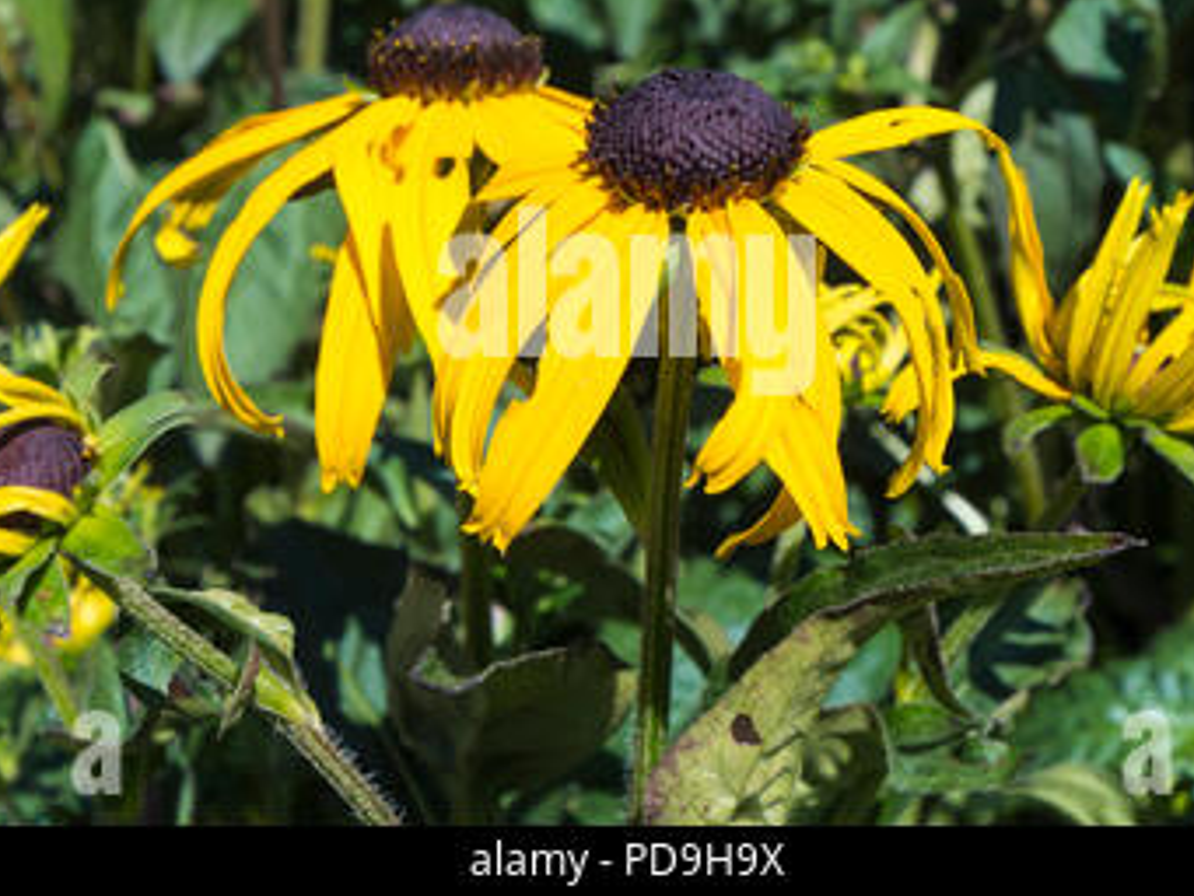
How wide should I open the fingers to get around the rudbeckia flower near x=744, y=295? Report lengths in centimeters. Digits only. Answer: 5
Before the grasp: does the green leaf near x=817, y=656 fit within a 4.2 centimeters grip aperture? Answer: yes
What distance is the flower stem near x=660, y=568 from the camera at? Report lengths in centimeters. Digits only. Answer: 23
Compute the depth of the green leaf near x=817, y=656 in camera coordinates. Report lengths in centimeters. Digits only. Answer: 23
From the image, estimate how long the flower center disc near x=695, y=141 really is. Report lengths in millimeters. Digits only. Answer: 19
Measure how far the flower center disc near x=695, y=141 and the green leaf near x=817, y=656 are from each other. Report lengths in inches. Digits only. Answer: 2
